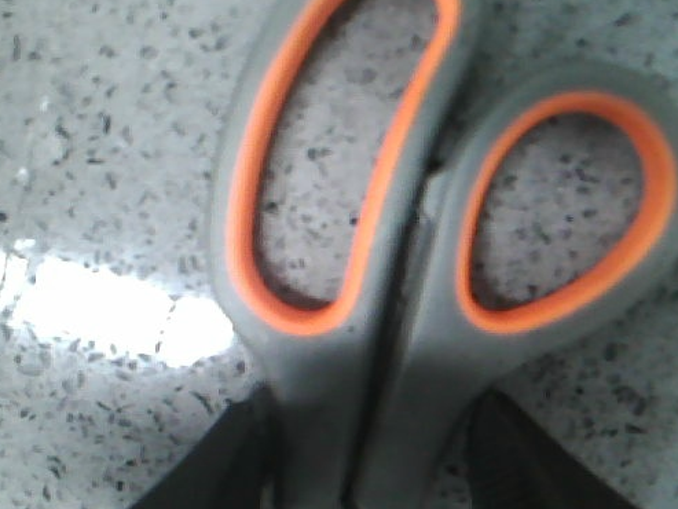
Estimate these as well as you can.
Work out how far pixel (322, 84) is from the camera's viewpoint. (in m) -> 0.120 m from the camera.
Quick one: depth of pixel (84, 171) in m? -> That's 0.125 m.
From this vantage point, how far off is pixel (648, 39) in m? -> It's about 0.117 m away.
How far does the camera sit from pixel (504, 161) in m? -> Depth: 0.119 m.
What distance is there between pixel (438, 469) and pixel (504, 161) in m? -> Somewhere around 0.058 m.
camera to pixel (32, 204) distance pls
(in m) -> Somewhere near 0.126 m.
